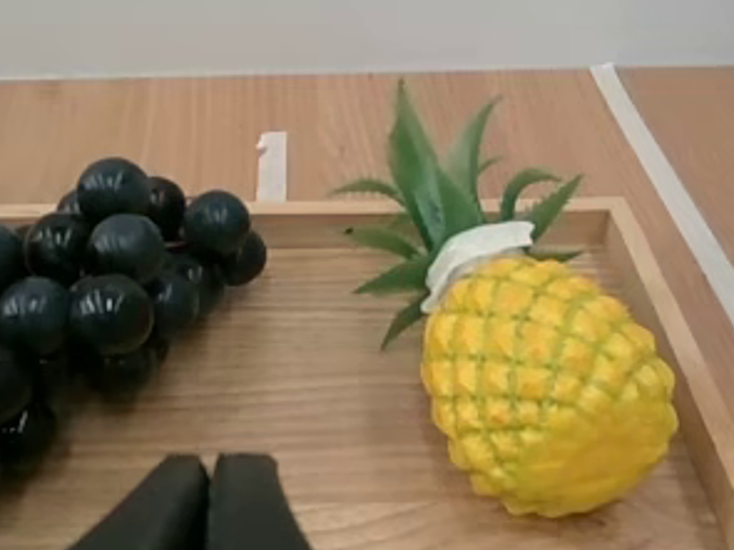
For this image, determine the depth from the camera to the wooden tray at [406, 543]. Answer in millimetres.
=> About 253 millimetres.
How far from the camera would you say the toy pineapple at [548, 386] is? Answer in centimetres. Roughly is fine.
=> About 23 centimetres.
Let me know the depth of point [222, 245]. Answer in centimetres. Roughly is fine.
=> About 29 centimetres.
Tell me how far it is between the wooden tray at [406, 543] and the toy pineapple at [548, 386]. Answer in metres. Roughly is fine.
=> About 0.06 metres.
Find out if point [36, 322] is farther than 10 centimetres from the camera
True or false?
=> True.
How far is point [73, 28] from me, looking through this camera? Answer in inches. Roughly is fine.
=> About 18 inches.
